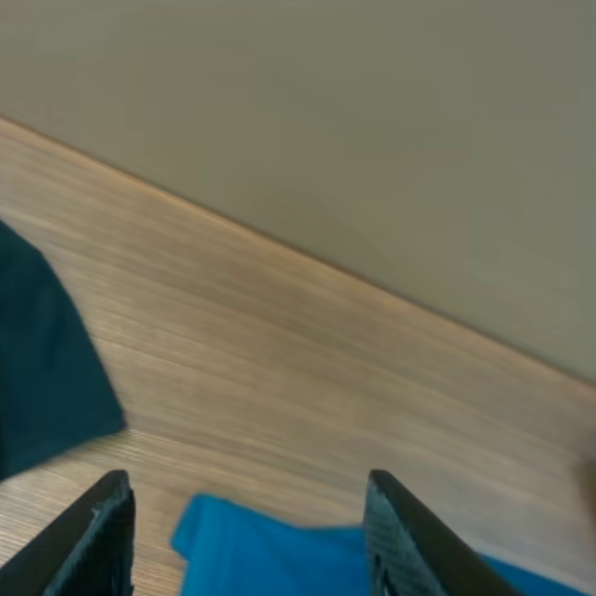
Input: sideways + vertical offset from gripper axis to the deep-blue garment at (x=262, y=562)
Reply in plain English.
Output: To line the gripper up with the deep-blue garment at (x=262, y=562) in its own frame, it should move 0.7 cm to the right and 30.4 cm down.
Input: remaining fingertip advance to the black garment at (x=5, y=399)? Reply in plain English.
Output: 27.2 cm more.
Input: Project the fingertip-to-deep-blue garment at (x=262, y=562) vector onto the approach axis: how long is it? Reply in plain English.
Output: Around 22.8 cm forward.
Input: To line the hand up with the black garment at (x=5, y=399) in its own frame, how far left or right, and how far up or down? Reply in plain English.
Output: The alignment correction needed for the black garment at (x=5, y=399) in the gripper frame is 19.0 cm to the left and 18.0 cm down.
